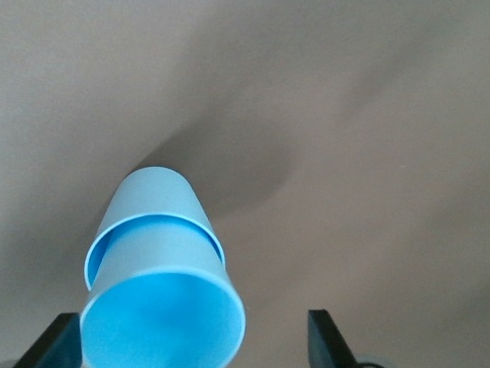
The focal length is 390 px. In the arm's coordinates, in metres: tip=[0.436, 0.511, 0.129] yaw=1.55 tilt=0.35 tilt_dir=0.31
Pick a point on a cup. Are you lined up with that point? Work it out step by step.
Cup: pixel (133, 350)
Where the gripper would land: (184, 181)
Gap right in the image ≈ -0.029 m
Gap up in the image ≈ -0.021 m
Image right, in the arm's axes = (cos(yaw), sin(yaw)) = (cos(1.55), sin(1.55)) = (0.021, 1.000)
Image up, in the arm's axes = (-sin(yaw), cos(yaw)) = (-1.000, 0.021)
Move = gap right * image right + gap up * image up = -0.029 * (0.021, 1.000) + (-0.021) * (-1.000, 0.021) = (0.020, -0.029) m
New position = tip + move = (0.436, 0.511) + (0.020, -0.029) = (0.456, 0.482) m
Distance to move = sqrt(0.020^2 + (-0.029)^2) = 0.035 m
Lined up (within 0.02 m)? 0.035 >= 0.02, so no
